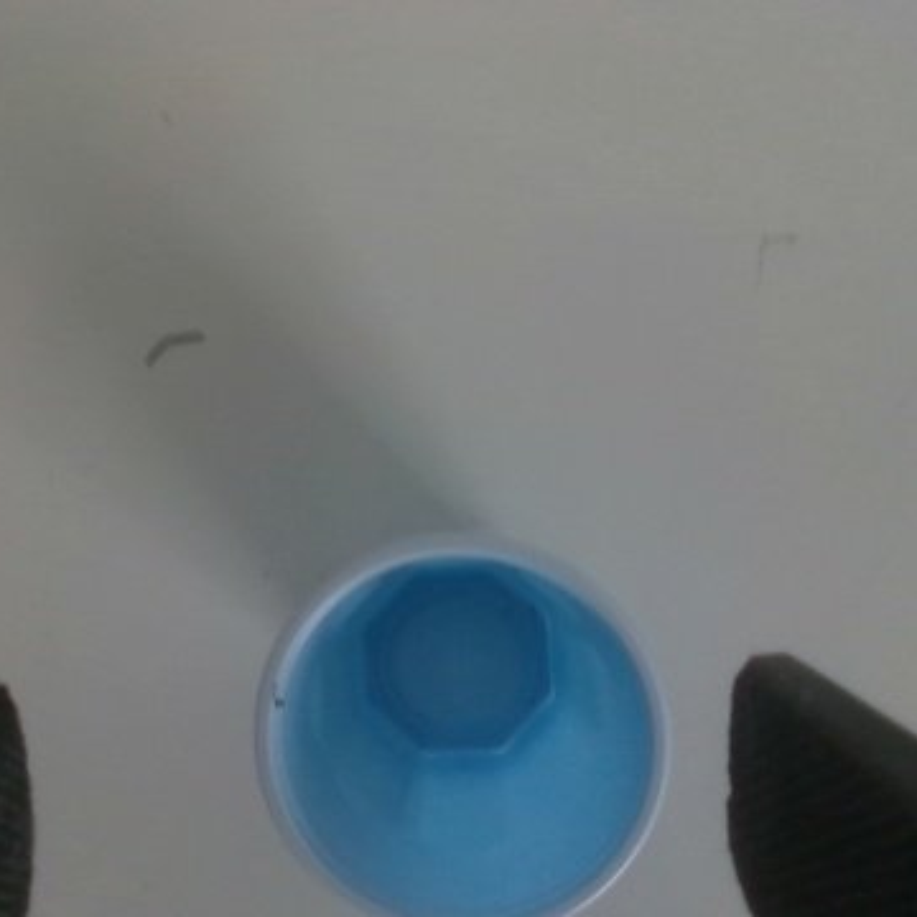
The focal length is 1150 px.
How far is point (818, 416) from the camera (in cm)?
27.4
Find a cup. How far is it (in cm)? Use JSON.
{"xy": [462, 729], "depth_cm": 27.1}
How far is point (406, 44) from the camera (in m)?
0.287
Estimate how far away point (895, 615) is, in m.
0.271
